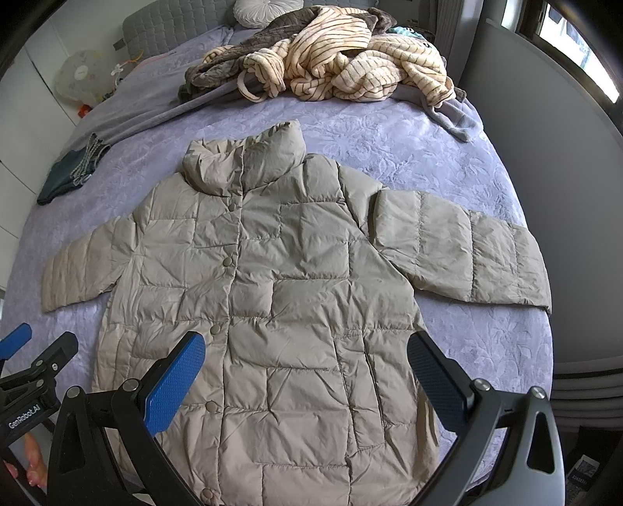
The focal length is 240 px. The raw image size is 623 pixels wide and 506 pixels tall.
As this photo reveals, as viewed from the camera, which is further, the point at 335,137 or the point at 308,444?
the point at 335,137

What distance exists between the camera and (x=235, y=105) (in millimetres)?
516

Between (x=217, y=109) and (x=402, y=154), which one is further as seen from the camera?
(x=217, y=109)

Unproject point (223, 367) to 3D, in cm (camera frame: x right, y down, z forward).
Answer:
(-9.8, 12.4, 25.3)

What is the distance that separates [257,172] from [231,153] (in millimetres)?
70

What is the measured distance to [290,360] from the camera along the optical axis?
0.250 meters

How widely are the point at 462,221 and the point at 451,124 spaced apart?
0.937ft

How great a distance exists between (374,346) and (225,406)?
0.616 feet

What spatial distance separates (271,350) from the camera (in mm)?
256

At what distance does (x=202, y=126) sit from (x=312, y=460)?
0.686 metres

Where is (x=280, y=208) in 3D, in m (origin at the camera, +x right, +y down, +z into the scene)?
(-0.039, -0.081, 0.352)

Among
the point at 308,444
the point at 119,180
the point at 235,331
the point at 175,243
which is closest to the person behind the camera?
the point at 308,444

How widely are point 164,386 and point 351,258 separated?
0.863 ft

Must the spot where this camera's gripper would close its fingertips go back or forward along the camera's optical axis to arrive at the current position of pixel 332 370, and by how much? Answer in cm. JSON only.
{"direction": "forward", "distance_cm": 11.9}

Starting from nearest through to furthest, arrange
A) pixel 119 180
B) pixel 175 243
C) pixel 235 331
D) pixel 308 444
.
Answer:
pixel 308 444
pixel 235 331
pixel 175 243
pixel 119 180

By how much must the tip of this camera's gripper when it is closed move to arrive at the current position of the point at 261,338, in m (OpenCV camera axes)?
(-0.052, 0.052, 0.135)

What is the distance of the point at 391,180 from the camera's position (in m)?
0.374

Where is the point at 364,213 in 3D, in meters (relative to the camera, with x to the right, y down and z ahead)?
(0.081, -0.068, 0.325)

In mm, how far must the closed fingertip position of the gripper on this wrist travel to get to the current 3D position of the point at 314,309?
146

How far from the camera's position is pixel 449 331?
266 millimetres

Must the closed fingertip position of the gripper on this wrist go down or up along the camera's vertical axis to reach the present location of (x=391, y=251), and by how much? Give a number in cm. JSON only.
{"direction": "up", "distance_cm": 5.1}

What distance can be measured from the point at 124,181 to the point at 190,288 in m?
0.395

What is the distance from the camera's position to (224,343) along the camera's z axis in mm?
267

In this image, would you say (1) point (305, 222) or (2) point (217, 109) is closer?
(1) point (305, 222)

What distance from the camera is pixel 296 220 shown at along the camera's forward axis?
13.19 inches

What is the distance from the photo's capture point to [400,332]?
0.264 meters

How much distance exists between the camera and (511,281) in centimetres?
26.2
